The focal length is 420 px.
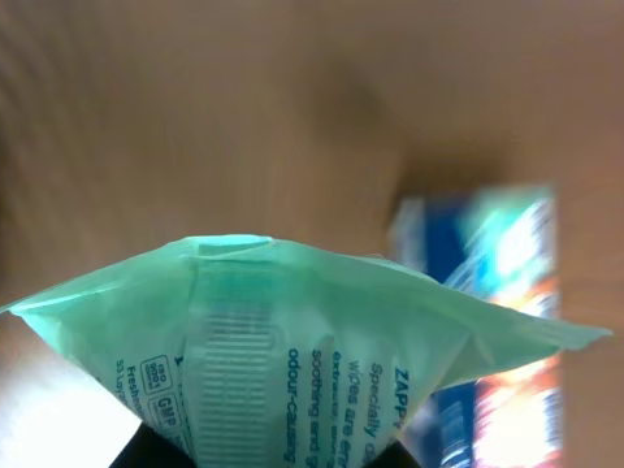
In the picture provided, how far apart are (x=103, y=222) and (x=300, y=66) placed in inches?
6.93

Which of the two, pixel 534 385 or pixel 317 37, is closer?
pixel 534 385

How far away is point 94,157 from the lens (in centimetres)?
27.2

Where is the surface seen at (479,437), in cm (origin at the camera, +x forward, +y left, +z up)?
(25.7, -9.7, -11.9)

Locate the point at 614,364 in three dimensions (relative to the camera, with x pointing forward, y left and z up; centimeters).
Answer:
(34.3, -22.8, -9.9)

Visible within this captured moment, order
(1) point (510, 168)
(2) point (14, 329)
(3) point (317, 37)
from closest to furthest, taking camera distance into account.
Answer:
(2) point (14, 329) < (3) point (317, 37) < (1) point (510, 168)

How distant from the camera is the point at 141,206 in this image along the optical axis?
27.8 cm

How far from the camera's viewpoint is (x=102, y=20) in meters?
0.275

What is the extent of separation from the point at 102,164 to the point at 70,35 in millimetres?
91

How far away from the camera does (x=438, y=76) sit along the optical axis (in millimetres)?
320

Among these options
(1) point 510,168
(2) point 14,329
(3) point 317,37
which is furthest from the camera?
(1) point 510,168

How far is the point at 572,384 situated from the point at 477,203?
0.178m

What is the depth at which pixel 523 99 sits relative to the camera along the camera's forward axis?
33.2 centimetres

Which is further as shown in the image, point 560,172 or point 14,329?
point 560,172

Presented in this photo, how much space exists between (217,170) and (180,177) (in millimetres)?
26

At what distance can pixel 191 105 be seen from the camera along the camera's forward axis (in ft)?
0.937

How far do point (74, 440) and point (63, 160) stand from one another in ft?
0.619

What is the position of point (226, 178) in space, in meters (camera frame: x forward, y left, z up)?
(0.289, 0.060, 0.038)

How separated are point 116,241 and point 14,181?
0.257 ft

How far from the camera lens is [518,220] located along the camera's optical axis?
0.869 ft

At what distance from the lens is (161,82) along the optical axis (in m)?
0.282

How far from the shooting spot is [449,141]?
1.052ft
